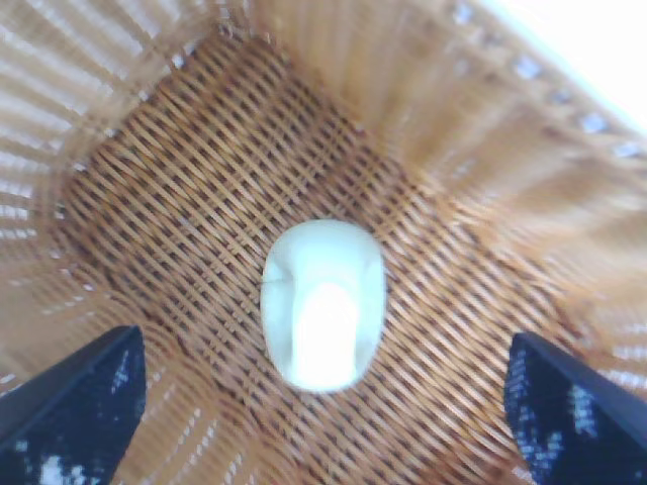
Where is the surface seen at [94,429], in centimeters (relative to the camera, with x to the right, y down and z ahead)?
(-4.3, 3.7, 9.7)

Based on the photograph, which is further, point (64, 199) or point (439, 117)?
point (64, 199)

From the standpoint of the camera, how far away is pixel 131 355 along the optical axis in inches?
4.42

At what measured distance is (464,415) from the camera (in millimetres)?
207

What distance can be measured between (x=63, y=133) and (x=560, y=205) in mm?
183

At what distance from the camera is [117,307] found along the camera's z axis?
0.20 m

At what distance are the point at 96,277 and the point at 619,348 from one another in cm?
20.7

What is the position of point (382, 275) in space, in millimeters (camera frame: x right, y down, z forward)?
(22, 17, 204)

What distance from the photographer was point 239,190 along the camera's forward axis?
211 mm

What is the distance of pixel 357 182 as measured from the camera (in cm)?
21.5

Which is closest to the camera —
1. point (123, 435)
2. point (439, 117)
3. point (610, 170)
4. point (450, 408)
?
point (123, 435)

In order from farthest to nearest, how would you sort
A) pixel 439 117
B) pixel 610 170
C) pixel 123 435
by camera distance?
pixel 439 117 > pixel 610 170 > pixel 123 435

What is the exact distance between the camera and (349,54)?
0.19m

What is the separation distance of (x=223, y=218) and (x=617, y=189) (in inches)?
5.51

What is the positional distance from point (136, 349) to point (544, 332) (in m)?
0.16

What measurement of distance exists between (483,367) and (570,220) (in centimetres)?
7.0

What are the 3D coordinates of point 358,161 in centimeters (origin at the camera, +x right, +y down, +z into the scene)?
(1.3, -2.9, 21.6)

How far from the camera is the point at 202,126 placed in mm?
213

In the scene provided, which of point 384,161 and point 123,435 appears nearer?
point 123,435

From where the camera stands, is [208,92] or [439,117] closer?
[439,117]

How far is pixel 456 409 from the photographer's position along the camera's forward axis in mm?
207

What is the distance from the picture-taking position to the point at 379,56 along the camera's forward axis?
0.18 meters

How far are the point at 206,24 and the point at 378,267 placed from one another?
123 millimetres
